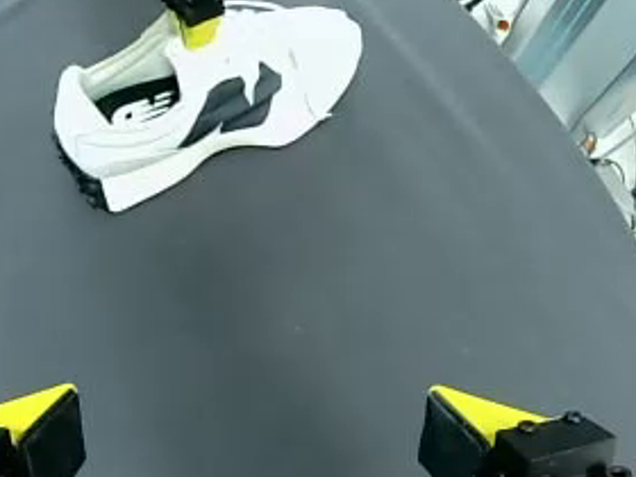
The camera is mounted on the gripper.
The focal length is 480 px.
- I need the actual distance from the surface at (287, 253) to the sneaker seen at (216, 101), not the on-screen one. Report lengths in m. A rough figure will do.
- 0.13 metres.
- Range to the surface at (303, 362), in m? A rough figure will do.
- 0.35 metres.
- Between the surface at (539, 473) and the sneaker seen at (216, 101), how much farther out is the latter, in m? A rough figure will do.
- 0.27 metres.
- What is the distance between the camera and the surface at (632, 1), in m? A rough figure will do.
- 0.56 metres.
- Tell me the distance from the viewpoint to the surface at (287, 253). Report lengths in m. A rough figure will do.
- 0.38 metres.
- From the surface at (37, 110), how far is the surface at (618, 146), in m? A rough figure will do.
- 1.61 metres.
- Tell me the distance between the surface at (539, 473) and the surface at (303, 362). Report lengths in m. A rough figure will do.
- 0.29 metres.
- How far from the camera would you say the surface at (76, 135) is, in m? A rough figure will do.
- 0.29 metres.
